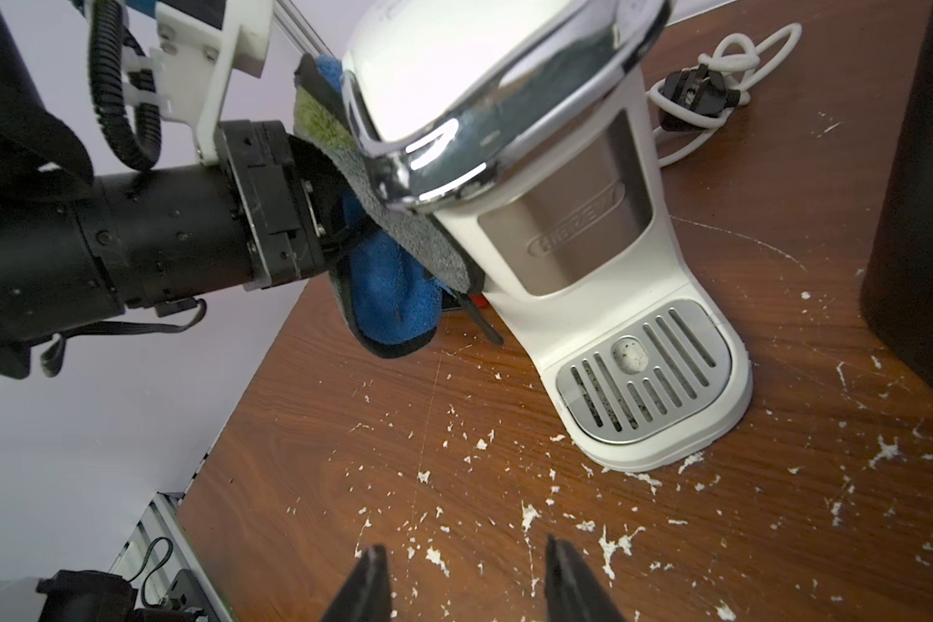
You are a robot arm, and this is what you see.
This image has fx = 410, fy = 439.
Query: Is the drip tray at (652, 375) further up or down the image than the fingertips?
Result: up
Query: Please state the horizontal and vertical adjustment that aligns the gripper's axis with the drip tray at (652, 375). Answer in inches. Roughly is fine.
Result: 5 in right, then 2 in down
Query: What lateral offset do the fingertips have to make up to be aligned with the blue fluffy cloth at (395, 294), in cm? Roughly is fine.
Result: 4 cm left
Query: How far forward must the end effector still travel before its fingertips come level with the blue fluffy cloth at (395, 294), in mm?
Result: roughly 179 mm
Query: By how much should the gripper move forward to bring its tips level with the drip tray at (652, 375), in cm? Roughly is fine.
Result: roughly 16 cm
